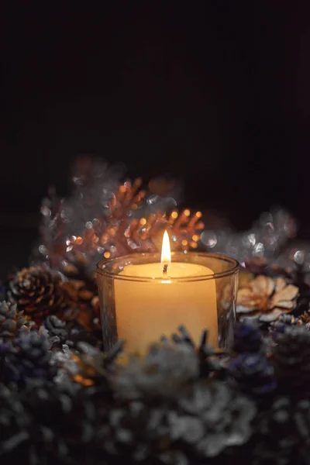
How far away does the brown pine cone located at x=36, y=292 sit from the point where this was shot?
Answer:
0.519 m.
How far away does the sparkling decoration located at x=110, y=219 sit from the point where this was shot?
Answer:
0.637 m.
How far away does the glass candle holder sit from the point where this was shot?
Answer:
0.461 m.
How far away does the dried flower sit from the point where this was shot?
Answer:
0.516 m.
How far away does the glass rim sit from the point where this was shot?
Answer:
0.459 m.
